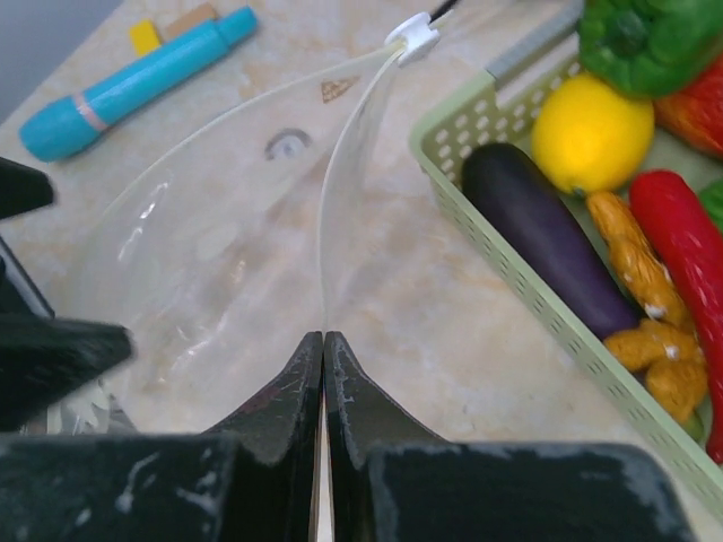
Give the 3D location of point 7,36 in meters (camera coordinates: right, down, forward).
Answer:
(-0.374, -0.248, 0.493)

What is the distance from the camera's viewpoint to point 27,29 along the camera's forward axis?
50.3 cm

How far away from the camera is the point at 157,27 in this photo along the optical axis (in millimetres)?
474

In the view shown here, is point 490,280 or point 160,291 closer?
point 490,280

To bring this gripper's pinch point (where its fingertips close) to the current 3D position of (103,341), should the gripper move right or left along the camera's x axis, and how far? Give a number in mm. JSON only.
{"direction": "left", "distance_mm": 59}

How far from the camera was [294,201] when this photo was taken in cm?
38.2

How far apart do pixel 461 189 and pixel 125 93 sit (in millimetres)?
307

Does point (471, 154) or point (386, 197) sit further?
point (386, 197)

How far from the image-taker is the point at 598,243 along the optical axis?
1.016ft

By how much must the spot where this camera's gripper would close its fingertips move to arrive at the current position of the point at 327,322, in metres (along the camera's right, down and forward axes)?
(-0.014, 0.015, 0.197)

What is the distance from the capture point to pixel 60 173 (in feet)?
1.461

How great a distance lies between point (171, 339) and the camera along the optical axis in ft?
1.209

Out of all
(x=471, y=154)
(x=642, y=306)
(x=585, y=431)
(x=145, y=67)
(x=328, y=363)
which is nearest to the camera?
(x=328, y=363)

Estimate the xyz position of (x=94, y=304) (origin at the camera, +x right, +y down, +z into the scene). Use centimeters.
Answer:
(-22.2, 2.8, 39.2)

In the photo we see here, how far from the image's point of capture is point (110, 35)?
0.488m

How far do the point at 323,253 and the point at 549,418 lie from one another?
0.608 ft

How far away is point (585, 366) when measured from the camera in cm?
28.9

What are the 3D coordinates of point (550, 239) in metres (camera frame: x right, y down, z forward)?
(0.107, -0.018, 0.283)

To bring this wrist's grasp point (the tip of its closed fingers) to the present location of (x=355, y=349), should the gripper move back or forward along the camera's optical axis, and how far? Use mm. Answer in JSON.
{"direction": "forward", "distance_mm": 188}

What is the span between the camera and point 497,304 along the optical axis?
0.326 m

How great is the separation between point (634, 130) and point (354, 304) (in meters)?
0.201

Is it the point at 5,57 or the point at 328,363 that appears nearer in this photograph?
the point at 328,363

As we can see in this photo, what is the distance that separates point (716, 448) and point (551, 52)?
0.784 ft

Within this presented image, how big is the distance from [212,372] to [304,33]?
0.991 ft

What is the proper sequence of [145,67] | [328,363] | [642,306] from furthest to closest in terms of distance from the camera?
[145,67] → [642,306] → [328,363]

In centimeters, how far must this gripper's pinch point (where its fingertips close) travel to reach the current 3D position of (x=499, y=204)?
18.8

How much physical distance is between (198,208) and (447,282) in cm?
21.3
